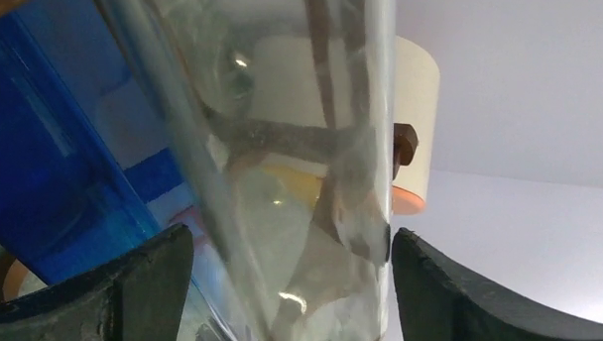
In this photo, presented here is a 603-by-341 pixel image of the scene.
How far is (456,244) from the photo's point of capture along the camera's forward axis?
975 mm

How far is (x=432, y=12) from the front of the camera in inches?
18.83

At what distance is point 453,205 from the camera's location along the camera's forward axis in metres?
1.001

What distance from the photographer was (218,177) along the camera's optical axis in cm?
11.0

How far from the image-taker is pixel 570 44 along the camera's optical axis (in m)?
0.486

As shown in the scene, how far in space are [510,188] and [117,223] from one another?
960 mm

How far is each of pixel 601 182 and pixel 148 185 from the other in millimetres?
974

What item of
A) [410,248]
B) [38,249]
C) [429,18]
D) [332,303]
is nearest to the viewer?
[410,248]

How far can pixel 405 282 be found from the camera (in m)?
0.125

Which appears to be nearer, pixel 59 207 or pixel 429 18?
pixel 59 207

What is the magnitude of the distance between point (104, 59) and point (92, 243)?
7.5cm

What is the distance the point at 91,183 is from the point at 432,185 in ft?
3.123

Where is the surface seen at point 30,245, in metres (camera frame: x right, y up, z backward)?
(-0.106, -0.029, -0.167)

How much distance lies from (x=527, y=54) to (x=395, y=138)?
0.326 metres

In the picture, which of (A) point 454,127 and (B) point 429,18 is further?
(A) point 454,127

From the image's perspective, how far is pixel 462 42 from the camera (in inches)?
20.57

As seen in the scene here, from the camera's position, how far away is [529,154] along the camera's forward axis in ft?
2.698

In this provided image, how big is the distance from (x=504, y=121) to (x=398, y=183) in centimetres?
37.7

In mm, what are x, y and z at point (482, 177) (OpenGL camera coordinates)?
(424, -18, -994)

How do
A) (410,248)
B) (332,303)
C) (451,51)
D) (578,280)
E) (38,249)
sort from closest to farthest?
(410,248)
(332,303)
(38,249)
(451,51)
(578,280)

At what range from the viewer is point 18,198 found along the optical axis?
0.159m

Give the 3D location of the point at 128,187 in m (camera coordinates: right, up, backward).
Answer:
(-0.072, -0.007, -0.179)

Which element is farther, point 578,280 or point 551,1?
point 578,280
